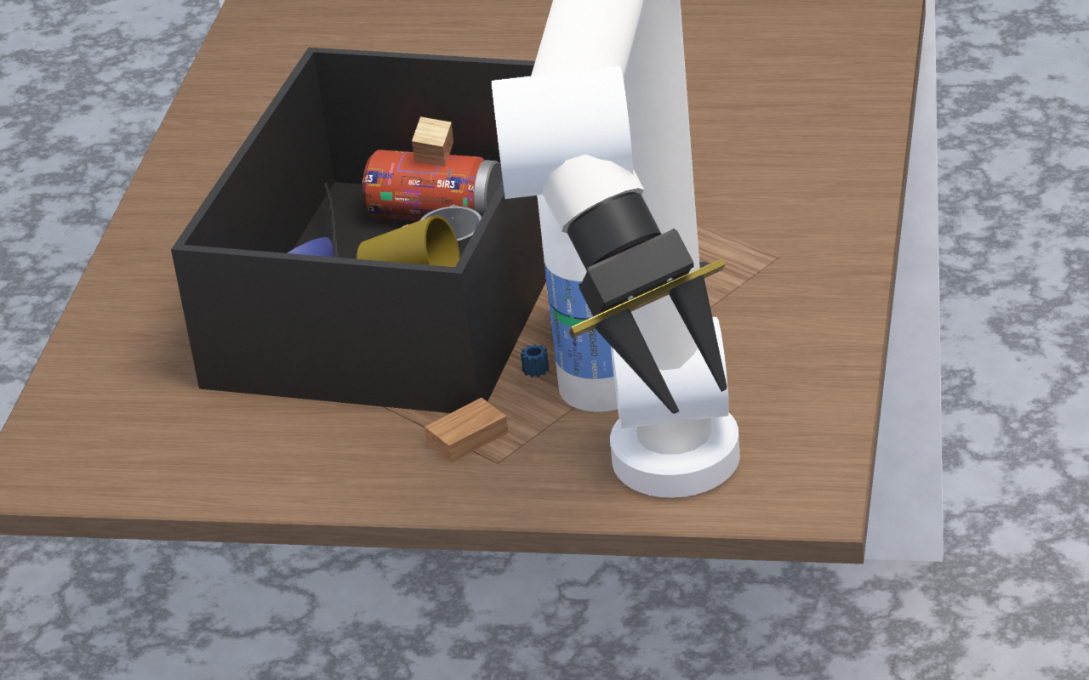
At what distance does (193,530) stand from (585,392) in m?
0.402

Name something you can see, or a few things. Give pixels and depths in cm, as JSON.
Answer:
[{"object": "cube", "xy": [432, 141], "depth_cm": 302.0}, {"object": "gear", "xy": [534, 360], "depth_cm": 283.3}]

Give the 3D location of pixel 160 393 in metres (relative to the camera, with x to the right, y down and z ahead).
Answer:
(-0.389, 0.055, 2.882)

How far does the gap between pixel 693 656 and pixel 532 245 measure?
105.2cm

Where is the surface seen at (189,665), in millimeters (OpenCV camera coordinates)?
(-486, 446, 3888)

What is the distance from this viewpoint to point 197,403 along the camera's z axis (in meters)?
2.863

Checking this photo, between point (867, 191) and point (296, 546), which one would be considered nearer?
point (867, 191)

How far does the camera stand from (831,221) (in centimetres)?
302.7

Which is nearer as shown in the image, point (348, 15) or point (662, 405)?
point (662, 405)

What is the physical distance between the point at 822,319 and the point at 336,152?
60.9 cm

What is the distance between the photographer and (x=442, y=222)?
2849 mm

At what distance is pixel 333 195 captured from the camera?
10.354 feet

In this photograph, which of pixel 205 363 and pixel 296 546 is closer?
pixel 205 363

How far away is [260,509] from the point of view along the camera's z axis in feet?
8.894

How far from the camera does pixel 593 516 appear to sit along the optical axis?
265.6 centimetres

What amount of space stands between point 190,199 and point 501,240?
0.515 m

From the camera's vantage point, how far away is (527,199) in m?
2.888

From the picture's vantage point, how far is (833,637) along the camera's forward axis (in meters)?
3.813
